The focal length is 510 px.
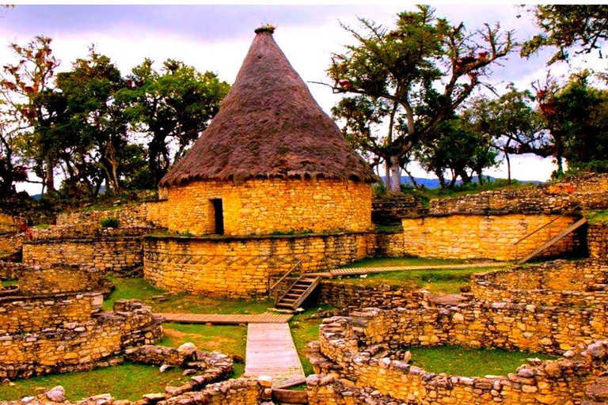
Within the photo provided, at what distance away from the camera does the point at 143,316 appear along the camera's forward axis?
10953 millimetres

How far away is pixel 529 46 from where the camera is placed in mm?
12812

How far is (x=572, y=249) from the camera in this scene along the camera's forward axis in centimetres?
1562

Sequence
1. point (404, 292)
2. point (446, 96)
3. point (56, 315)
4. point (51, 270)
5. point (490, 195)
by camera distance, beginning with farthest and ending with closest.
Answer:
1. point (446, 96)
2. point (490, 195)
3. point (51, 270)
4. point (404, 292)
5. point (56, 315)

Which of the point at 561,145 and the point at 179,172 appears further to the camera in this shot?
the point at 561,145

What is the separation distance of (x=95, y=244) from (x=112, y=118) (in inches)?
528

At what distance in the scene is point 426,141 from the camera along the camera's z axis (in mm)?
35469

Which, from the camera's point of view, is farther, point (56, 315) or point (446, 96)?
point (446, 96)

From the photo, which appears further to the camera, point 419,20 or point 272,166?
point 419,20

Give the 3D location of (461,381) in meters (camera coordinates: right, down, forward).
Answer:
(2.16, 2.46, 6.99)

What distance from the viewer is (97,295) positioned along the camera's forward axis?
38.5ft

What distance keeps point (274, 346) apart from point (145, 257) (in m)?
10.5

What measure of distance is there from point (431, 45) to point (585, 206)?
1261cm

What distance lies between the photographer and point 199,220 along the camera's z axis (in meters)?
18.3

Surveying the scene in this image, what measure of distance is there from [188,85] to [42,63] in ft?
35.7

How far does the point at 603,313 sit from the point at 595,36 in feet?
22.2

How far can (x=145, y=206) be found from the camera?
89.2 ft

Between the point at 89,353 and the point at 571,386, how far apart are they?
26.6 ft

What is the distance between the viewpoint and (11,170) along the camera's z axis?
108ft

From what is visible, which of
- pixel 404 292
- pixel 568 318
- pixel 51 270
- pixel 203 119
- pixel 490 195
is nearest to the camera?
pixel 568 318

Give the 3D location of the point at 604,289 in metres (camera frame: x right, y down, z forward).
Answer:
(6.56, 1.91, 11.12)

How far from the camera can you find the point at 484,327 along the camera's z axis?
9.89 metres

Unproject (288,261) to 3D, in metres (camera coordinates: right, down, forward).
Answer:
(-0.50, 1.93, 16.66)
